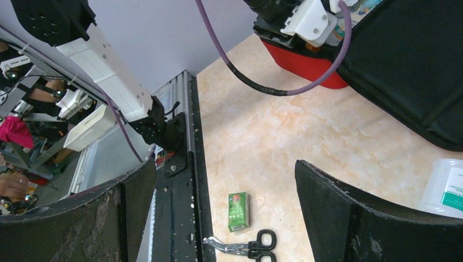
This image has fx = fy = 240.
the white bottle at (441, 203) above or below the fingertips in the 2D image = Below
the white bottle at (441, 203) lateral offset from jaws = Right by 22.3 centimetres
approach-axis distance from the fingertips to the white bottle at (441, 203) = 2.0 centimetres
